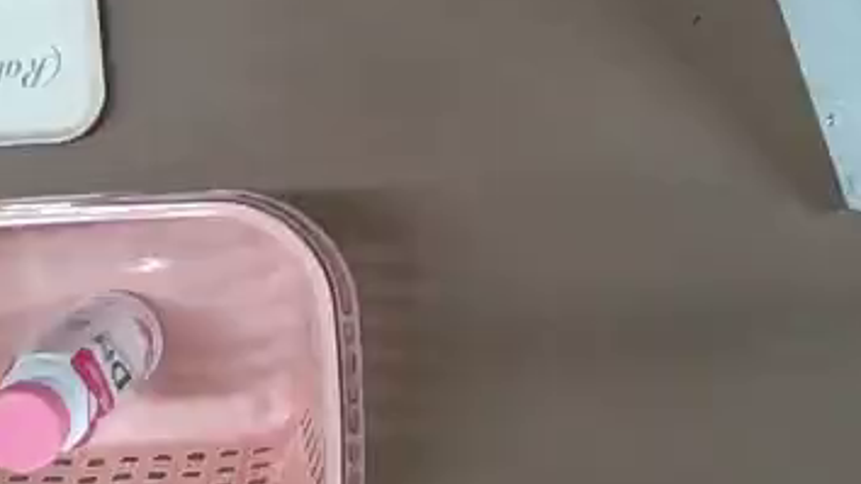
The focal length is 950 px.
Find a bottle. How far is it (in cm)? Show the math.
Location: (98, 351)
Endpoints: (35, 348), (102, 415)
Size in pixels = √((102 - 35)² + (415 - 348)²) = 95 px
Real size ≈ 4.8 cm
Depth = focal length · real size / size in pixels = 950 · 4.8 / 95 = 48.0 cm
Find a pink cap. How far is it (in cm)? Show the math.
Location: (23, 424)
Endpoints: (3, 466), (42, 388)
Size in pixels = √((42 - 3)² + (466 - 388)²) = 87 px
Real size ≈ 4.0 cm
Depth = focal length · real size / size in pixels = 950 · 4.0 / 87 = 43.7 cm
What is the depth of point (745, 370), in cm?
63.2
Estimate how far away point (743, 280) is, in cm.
62.2
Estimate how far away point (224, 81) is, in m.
0.603
